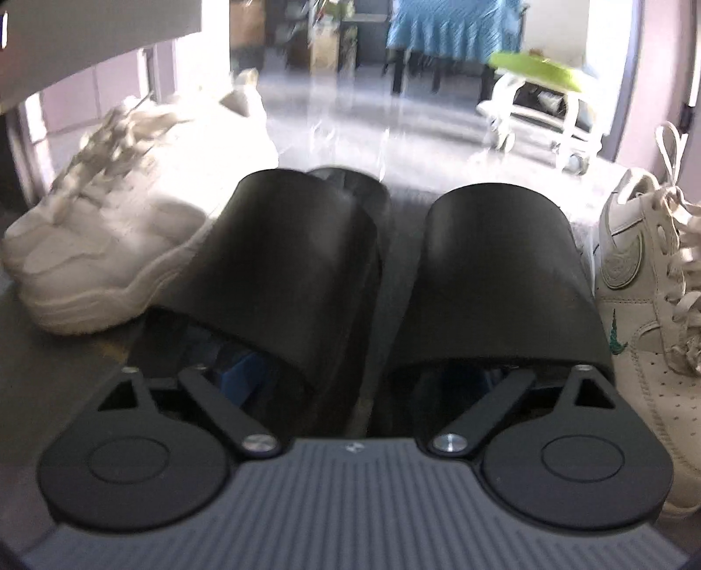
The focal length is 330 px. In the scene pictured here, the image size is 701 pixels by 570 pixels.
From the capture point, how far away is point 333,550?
0.112ft

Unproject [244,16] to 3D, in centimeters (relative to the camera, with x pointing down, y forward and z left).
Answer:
(-177.7, 157.3, 76.3)

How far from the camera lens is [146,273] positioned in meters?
0.181

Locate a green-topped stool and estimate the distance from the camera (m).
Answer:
[539,70], 0.430 m

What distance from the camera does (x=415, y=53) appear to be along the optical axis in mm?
899

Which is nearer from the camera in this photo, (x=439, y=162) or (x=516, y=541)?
(x=516, y=541)

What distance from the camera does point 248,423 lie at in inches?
2.52

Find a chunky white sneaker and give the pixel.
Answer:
(109, 228)

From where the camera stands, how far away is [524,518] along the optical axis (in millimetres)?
36

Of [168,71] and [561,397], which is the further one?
[168,71]

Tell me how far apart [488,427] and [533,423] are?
0.40 inches

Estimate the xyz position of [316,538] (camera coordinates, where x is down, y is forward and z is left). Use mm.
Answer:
(37, 36, 6)

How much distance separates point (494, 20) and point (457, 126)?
43.1cm

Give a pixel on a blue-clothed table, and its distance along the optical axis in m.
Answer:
(455, 26), 0.758 m

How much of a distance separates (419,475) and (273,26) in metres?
2.728

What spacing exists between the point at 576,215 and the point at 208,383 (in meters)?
0.506

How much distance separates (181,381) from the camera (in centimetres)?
7.8

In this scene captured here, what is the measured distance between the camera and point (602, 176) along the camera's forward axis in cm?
57.4

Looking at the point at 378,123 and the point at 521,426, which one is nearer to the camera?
the point at 521,426

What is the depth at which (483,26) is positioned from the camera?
0.712m

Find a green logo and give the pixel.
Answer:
[615,344]
